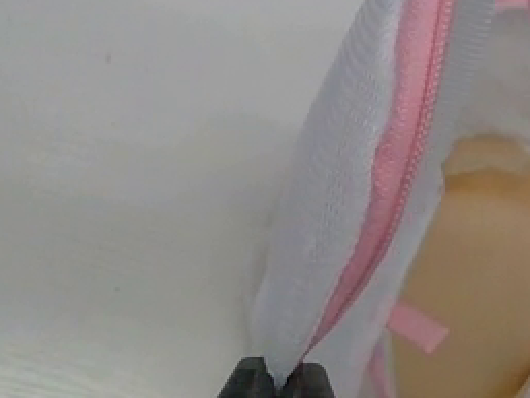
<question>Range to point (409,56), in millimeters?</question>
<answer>130 millimeters</answer>
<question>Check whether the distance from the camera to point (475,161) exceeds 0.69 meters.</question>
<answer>no</answer>
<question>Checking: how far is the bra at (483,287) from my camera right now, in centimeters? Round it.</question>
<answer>36 centimeters</answer>
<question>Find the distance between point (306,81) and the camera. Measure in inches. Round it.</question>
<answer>18 inches</answer>
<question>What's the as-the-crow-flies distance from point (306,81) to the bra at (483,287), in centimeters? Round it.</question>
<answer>15 centimeters</answer>
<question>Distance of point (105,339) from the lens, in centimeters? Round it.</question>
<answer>38 centimeters</answer>
